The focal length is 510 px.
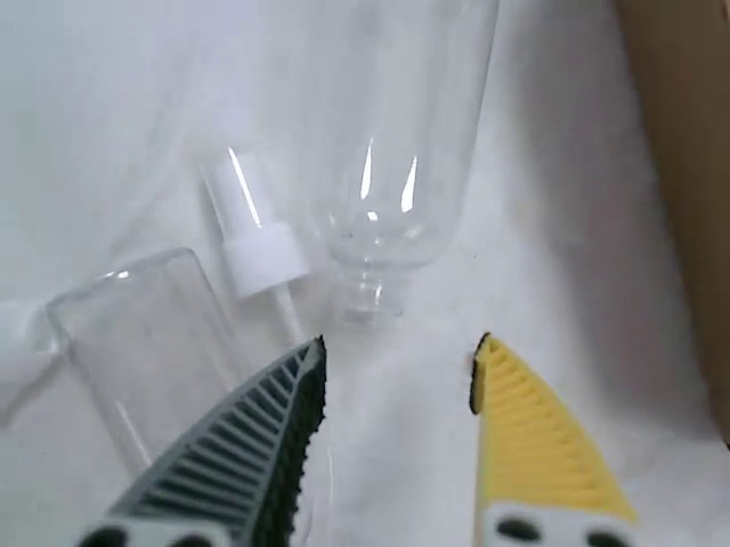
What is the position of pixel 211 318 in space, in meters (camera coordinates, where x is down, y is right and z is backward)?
(0.015, -0.054, -0.179)

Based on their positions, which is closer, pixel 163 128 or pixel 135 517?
pixel 135 517

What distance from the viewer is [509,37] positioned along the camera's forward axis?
16.5cm

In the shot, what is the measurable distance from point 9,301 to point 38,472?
0.209 feet

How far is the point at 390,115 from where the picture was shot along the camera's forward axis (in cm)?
17.0

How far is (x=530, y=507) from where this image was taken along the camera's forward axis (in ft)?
0.257

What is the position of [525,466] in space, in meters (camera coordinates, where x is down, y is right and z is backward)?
(0.033, 0.027, -0.088)

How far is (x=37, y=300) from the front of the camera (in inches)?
7.35

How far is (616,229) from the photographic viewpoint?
163 millimetres

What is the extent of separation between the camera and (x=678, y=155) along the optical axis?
14.4cm

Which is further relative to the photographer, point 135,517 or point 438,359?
point 438,359

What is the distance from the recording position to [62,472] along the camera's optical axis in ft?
0.618

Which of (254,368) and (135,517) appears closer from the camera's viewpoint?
(135,517)

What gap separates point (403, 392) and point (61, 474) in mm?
129

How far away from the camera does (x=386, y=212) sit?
0.171 meters

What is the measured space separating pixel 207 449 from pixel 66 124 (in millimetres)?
148

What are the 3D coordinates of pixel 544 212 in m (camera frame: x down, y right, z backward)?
(-0.020, 0.057, -0.166)

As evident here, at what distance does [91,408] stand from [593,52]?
0.681 feet

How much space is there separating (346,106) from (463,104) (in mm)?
39

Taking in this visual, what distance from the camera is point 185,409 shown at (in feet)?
0.589

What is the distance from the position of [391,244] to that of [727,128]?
9.4 cm
